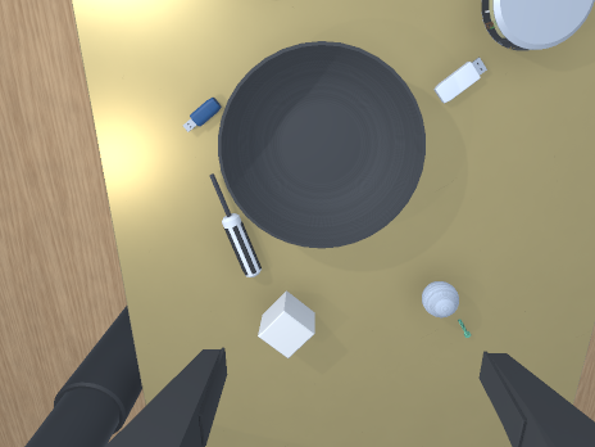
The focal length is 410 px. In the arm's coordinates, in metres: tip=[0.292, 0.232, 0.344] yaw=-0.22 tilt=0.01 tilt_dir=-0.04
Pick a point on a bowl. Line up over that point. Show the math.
Bowl: at (321, 144)
Going straight down, the gripper lands at: (326, 148)
Gap right in the image ≈ -0.006 m
Gap up in the image ≈ 0.004 m
Image right, in the arm's axes = (cos(yaw), sin(yaw)) = (cos(-0.22), sin(-0.22)) = (0.976, -0.218)
Image up, in the arm's axes = (-sin(yaw), cos(yaw)) = (0.218, 0.976)
Move = gap right * image right + gap up * image up = -0.006 * (0.976, -0.218) + 0.004 * (0.218, 0.976) = (-0.005, 0.005) m
Target = tip + move = (0.292, 0.232) + (-0.005, 0.005) = (0.287, 0.237) m
Length of the move = sqrt((-0.005)^2 + 0.005^2) = 0.007 m
Lined up before the move (within 0.02 m)? 0.007 < 0.02, so yes
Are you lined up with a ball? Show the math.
Ball: at (440, 298)
Going straight down, the gripper lands at: (326, 148)
Gap right in the image ≈ 0.122 m
Gap up in the image ≈ -0.153 m
Image right, in the arm's axes = (cos(yaw), sin(yaw)) = (cos(-0.22), sin(-0.22)) = (0.976, -0.218)
Image up, in the arm's axes = (-sin(yaw), cos(yaw)) = (0.218, 0.976)
Move = gap right * image right + gap up * image up = 0.122 * (0.976, -0.218) + (-0.153) * (0.218, 0.976) = (0.086, -0.176) m
Target = tip + move = (0.292, 0.232) + (0.086, -0.176) = (0.378, 0.056) m
Length of the move = sqrt(0.086^2 + (-0.176)^2) = 0.196 m
Lined up (within 0.02 m)? 0.196 >= 0.02, so no
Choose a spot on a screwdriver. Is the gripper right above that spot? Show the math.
Screwdriver: at (239, 236)
Going straight down, the gripper lands at: (326, 148)
Gap right in the image ≈ -0.092 m
Gap up in the image ≈ -0.090 m
Image right, in the arm's axes = (cos(yaw), sin(yaw)) = (cos(-0.22), sin(-0.22)) = (0.976, -0.218)
Image up, in the arm's axes = (-sin(yaw), cos(yaw)) = (0.218, 0.976)
Move = gap right * image right + gap up * image up = -0.092 * (0.976, -0.218) + (-0.090) * (0.218, 0.976) = (-0.109, -0.068) m
Target = tip + move = (0.292, 0.232) + (-0.109, -0.068) = (0.183, 0.164) m
Length of the move = sqrt((-0.109)^2 + (-0.068)^2) = 0.128 m
Lined up (within 0.02 m)? 0.128 >= 0.02, so no
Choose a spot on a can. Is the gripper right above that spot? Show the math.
Can: at (537, 4)
Going straight down, the gripper lands at: (326, 148)
Gap right in the image ≈ 0.172 m
Gap up in the image ≈ 0.128 m
Image right, in the arm's axes = (cos(yaw), sin(yaw)) = (cos(-0.22), sin(-0.22)) = (0.976, -0.218)
Image up, in the arm's axes = (-sin(yaw), cos(yaw)) = (0.218, 0.976)
Move = gap right * image right + gap up * image up = 0.172 * (0.976, -0.218) + 0.128 * (0.218, 0.976) = (0.196, 0.087) m
Target = tip + move = (0.292, 0.232) + (0.196, 0.087) = (0.488, 0.319) m
Length of the move = sqrt(0.196^2 + 0.087^2) = 0.214 m
Lined up (within 0.02 m)? 0.214 >= 0.02, so no
